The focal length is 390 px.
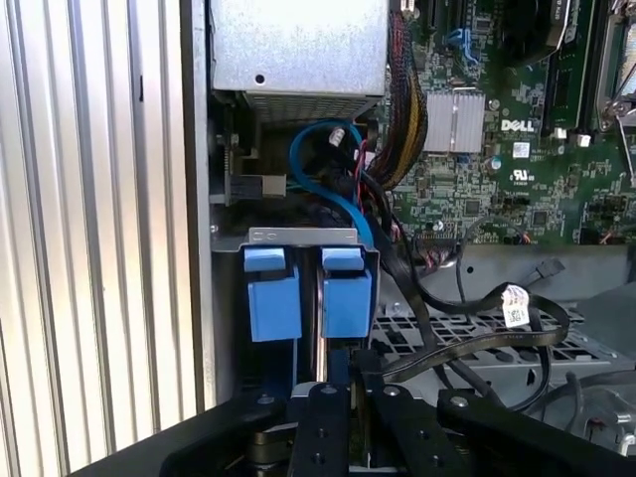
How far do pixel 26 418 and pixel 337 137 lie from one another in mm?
348

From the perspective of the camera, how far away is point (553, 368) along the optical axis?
24.4 centimetres

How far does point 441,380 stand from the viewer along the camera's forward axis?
0.241m

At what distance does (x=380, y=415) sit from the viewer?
0.331 feet

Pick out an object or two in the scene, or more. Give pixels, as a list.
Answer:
- black flat disk wire (477,344)

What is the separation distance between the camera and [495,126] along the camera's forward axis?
0.965 feet

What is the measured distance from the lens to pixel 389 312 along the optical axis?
12.80 inches

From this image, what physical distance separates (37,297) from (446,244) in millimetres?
329

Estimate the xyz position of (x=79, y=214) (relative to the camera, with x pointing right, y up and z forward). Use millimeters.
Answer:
(-186, 22, 303)

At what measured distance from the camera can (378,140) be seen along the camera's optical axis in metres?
0.287

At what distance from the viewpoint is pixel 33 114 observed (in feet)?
0.935

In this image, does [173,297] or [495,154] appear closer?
[495,154]

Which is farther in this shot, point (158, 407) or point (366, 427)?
point (158, 407)

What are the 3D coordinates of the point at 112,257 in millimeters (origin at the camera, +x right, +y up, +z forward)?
(-165, -12, 312)

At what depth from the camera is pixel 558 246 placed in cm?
32.8

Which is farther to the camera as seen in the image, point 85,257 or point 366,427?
point 85,257

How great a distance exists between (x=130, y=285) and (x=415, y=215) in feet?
0.771

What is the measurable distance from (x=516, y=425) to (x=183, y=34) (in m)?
0.152
